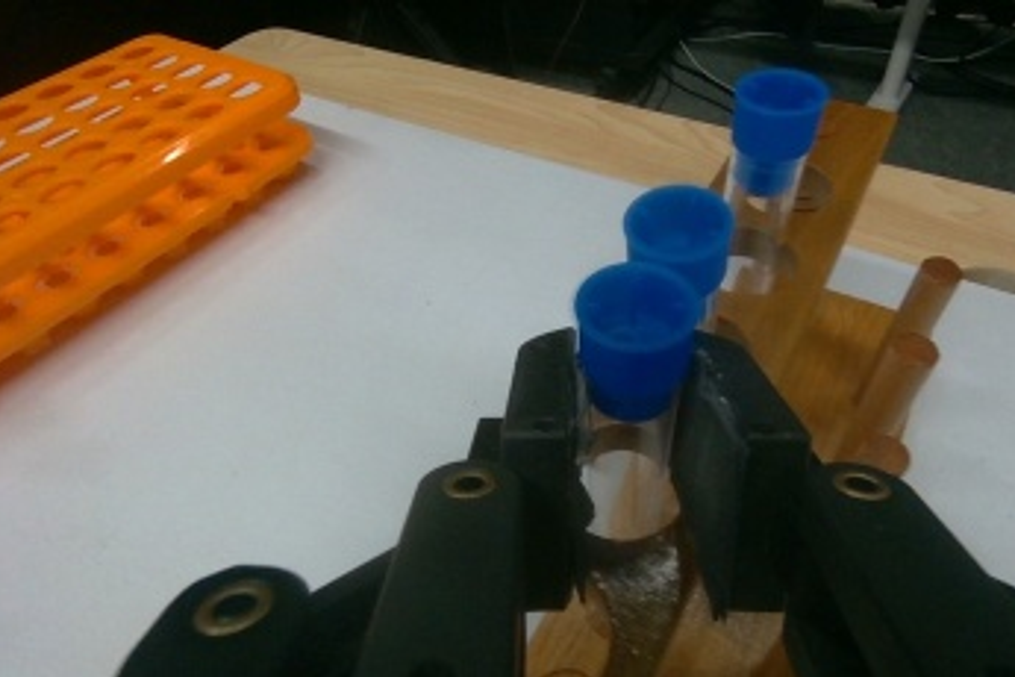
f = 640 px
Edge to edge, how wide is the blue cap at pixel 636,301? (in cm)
1.2
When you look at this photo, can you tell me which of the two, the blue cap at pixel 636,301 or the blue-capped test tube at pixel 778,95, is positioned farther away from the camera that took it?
blue-capped test tube
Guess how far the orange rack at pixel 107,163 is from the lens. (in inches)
10.5
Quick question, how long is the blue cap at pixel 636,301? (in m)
0.019
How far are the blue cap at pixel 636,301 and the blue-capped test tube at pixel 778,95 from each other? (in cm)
7.0
